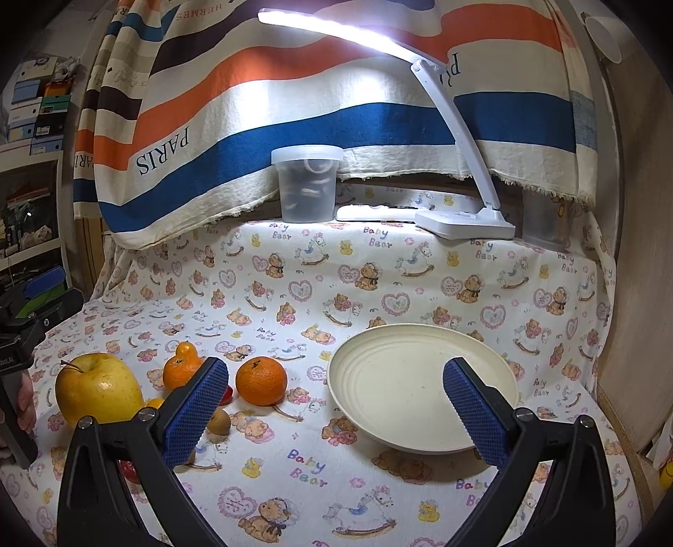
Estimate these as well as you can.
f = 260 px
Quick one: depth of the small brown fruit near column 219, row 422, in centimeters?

17.2 cm

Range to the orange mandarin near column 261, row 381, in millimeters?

210 mm

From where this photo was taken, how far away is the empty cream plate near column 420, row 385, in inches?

9.5 in

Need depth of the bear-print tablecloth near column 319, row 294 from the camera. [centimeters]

35.4 cm

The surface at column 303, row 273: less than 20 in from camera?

Yes

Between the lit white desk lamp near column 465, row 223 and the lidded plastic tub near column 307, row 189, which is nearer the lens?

The lit white desk lamp

